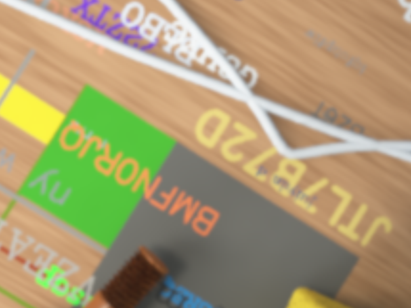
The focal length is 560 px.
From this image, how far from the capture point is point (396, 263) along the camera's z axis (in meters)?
0.20

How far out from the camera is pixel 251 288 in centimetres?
18.7

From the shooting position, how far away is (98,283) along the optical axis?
7.01 inches

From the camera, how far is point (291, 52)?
0.18 metres

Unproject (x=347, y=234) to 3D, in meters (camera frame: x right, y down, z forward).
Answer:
(0.046, 0.026, 0.191)

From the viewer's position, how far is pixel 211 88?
180 millimetres

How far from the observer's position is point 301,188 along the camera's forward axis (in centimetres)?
18.8

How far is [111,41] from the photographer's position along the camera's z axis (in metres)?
0.17

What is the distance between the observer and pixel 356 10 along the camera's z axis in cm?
18.6

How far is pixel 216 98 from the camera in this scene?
7.10 inches
